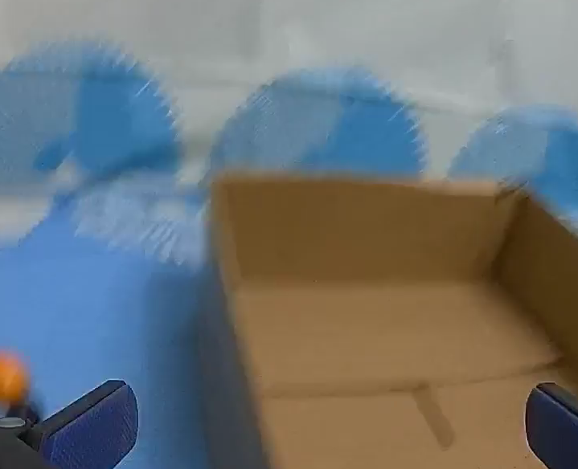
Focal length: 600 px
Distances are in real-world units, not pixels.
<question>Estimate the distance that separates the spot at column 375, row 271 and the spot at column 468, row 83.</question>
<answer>The estimated distance from the spot at column 468, row 83 to the spot at column 375, row 271 is 330 millimetres.</answer>
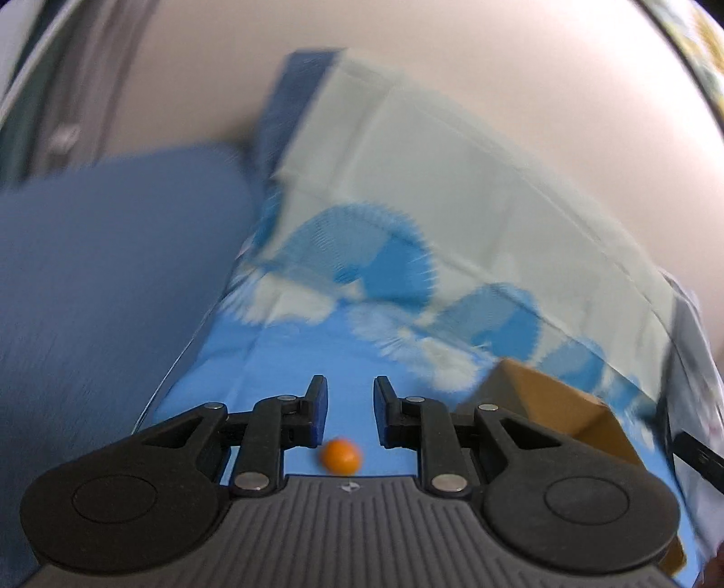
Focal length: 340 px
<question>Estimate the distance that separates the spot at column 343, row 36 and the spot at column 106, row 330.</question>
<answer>The estimated distance from the spot at column 106, row 330 to the spot at column 343, row 36 is 698 millimetres.</answer>
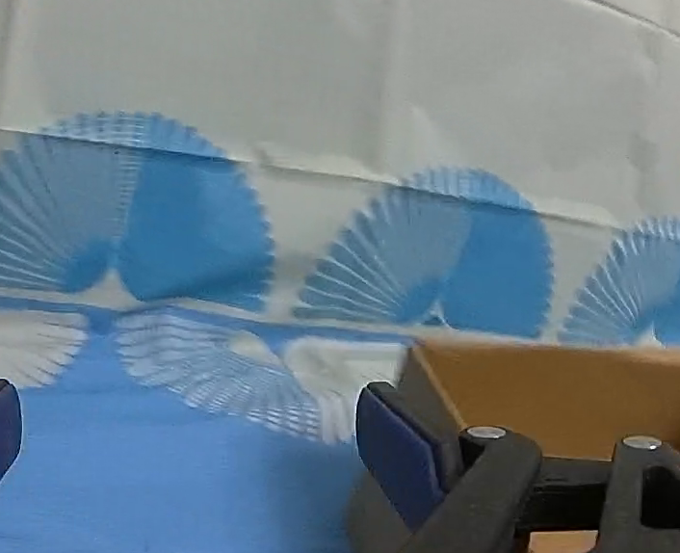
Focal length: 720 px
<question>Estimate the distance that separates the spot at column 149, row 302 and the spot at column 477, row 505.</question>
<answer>The estimated distance from the spot at column 477, row 505 to the spot at column 149, row 302 is 525 millimetres.</answer>
